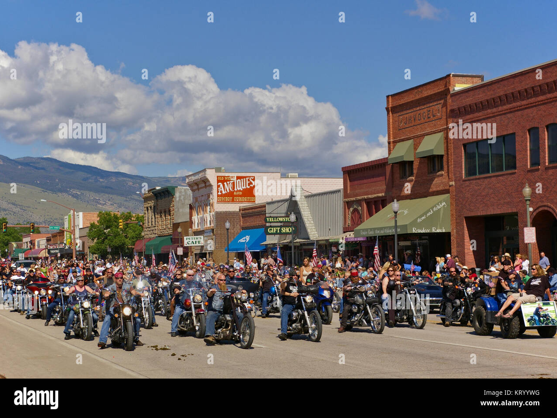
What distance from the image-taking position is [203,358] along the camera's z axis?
13567mm

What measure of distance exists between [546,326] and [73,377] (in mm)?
10748

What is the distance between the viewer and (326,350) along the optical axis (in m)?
14.6

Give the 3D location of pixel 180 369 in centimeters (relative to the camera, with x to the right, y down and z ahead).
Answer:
(-165, 270, 1210)

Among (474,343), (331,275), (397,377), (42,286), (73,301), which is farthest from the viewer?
(331,275)

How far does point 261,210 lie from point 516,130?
97.1 feet

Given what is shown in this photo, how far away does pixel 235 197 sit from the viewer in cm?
6768

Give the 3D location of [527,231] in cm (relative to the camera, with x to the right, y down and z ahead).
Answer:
(770, 70, 2222)

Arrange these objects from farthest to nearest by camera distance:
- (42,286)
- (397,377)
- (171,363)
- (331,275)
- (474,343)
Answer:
1. (331,275)
2. (42,286)
3. (474,343)
4. (171,363)
5. (397,377)

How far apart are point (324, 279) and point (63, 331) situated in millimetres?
8501

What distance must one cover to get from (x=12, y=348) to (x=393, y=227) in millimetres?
23987

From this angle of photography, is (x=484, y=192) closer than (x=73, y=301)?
No

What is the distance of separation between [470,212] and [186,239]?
3734cm

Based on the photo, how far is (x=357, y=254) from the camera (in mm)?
42262

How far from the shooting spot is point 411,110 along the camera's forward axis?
38.6 meters

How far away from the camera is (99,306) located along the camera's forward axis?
18130 millimetres

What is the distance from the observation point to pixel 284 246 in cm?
5294

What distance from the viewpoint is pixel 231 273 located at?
18.7 meters

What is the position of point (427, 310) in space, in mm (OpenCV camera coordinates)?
(4053, 2776, 19541)

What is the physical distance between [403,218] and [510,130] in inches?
293

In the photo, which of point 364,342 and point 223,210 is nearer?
point 364,342

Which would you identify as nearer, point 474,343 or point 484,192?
point 474,343

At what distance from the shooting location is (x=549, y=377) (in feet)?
33.8
